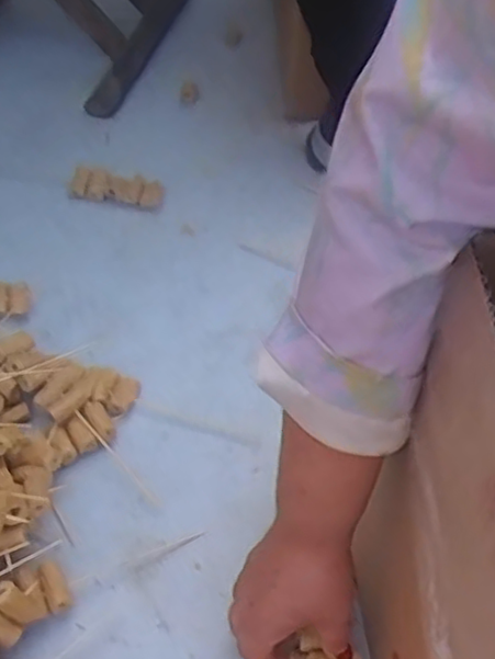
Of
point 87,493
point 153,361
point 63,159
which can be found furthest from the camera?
point 63,159

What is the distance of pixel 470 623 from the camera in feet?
0.979

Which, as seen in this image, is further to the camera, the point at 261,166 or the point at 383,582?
the point at 261,166

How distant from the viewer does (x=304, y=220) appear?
829mm

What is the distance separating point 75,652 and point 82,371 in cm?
25.4

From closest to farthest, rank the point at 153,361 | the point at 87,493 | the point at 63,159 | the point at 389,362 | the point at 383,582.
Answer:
1. the point at 389,362
2. the point at 383,582
3. the point at 87,493
4. the point at 153,361
5. the point at 63,159

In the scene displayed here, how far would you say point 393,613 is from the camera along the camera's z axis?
42.0 centimetres

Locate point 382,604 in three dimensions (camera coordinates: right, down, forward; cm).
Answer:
(8.7, 17.7, 44.6)

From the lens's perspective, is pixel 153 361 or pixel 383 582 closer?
pixel 383 582

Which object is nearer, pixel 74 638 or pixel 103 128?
pixel 74 638

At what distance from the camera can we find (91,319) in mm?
746

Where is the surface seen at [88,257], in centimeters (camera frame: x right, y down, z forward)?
(-17.2, -7.5, 79.0)

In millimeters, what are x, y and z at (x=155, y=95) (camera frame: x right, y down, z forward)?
(-115, -284, 943)

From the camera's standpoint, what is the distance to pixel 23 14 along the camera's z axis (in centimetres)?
106.0

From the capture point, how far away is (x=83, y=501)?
592 millimetres

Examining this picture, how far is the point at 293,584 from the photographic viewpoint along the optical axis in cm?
43.3

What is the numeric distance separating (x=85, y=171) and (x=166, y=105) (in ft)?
0.506

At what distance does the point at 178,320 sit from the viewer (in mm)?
745

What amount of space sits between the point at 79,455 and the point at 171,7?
2.303 feet

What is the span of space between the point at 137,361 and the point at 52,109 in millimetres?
398

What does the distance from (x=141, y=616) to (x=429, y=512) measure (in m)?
0.282

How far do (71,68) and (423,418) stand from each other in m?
0.791

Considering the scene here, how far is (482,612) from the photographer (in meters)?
0.287
